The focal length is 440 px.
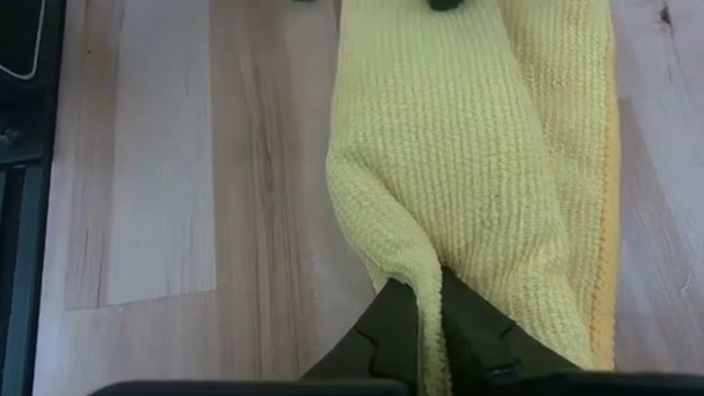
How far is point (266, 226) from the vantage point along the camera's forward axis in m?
0.129

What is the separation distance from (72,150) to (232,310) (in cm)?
7.6

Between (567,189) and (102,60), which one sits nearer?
(567,189)

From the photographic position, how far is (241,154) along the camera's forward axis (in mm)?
137

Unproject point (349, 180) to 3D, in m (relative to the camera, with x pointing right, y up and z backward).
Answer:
(-0.001, 0.004, -0.109)

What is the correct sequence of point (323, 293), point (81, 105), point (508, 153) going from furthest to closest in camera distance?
point (81, 105) → point (323, 293) → point (508, 153)

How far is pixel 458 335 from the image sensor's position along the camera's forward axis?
0.238 feet

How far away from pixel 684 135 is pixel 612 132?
2.8 cm

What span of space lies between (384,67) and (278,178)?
45 millimetres

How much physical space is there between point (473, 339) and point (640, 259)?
0.073 metres

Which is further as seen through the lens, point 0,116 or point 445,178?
point 0,116

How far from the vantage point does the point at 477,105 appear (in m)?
0.105

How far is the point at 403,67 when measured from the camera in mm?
113

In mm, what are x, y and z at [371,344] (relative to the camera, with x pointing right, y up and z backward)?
(3, -23, -67)

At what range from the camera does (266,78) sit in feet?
0.474

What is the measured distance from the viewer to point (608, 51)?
0.390ft

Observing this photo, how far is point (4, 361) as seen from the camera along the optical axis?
12.3cm

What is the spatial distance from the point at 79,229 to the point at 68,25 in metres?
0.077

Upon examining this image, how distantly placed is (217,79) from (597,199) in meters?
0.118

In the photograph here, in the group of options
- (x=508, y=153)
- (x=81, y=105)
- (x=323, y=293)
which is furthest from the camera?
(x=81, y=105)

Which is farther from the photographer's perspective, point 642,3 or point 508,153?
point 642,3

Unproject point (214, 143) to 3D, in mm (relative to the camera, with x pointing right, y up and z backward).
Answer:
(-42, 17, -139)

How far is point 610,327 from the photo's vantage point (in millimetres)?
99
